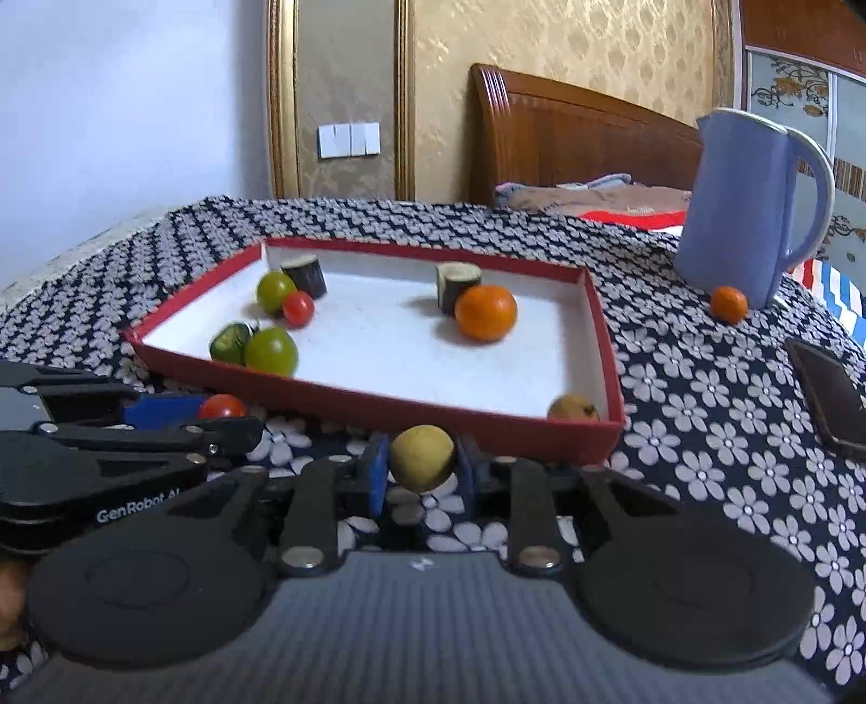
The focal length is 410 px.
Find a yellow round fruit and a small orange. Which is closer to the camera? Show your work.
Yellow round fruit: pixel (422, 458), depth ≈ 13.0 cm
Small orange: pixel (728, 305), depth ≈ 32.3 cm
Depths: 13.0 < 32.3
Answer: yellow round fruit
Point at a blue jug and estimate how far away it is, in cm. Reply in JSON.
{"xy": [750, 212], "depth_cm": 33.1}
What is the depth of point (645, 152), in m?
1.488
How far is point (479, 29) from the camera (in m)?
1.019
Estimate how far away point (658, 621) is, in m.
0.037
